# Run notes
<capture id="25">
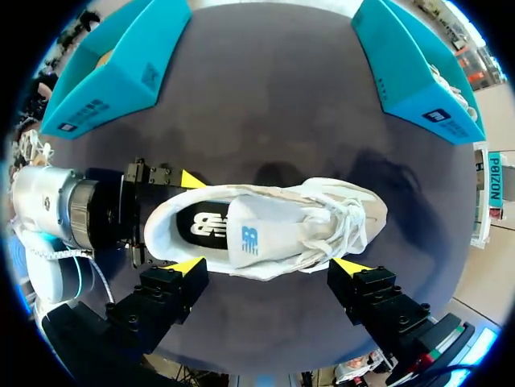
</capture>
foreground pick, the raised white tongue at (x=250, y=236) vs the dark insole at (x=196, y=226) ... raised white tongue
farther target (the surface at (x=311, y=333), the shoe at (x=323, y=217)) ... surface at (x=311, y=333)
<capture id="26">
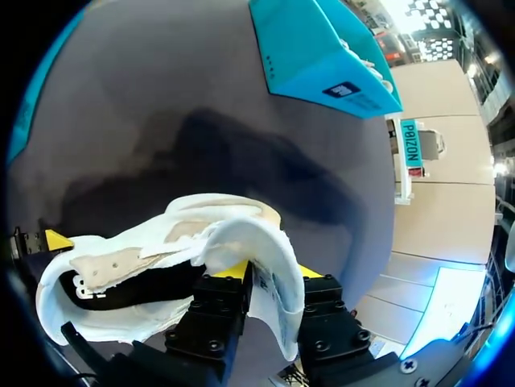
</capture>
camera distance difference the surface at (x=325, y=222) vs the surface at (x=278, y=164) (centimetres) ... 7
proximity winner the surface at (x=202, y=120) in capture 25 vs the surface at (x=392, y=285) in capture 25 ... surface at (x=392, y=285) in capture 25
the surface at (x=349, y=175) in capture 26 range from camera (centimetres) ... 36
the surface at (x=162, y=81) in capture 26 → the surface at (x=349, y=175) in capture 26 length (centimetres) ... 40
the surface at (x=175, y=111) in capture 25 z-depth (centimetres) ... 22
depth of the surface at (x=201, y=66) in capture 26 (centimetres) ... 17
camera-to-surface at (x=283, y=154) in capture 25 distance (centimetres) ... 23
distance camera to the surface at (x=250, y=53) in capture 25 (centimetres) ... 22
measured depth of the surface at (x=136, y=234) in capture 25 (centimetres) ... 16
